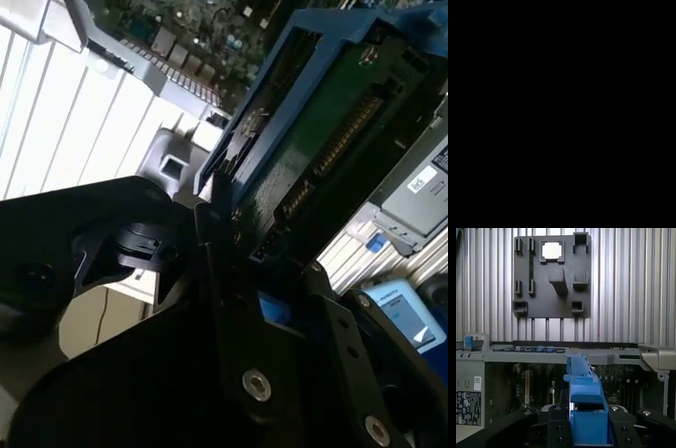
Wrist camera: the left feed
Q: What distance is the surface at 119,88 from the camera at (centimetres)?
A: 45 centimetres.
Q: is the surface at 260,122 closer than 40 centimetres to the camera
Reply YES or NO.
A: YES.
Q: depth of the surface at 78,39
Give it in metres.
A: 0.27 metres.
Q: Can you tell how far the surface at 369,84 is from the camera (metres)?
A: 0.09 metres.
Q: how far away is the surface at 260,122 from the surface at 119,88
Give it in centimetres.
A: 35 centimetres.
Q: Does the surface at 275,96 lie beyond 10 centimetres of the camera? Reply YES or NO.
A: YES.
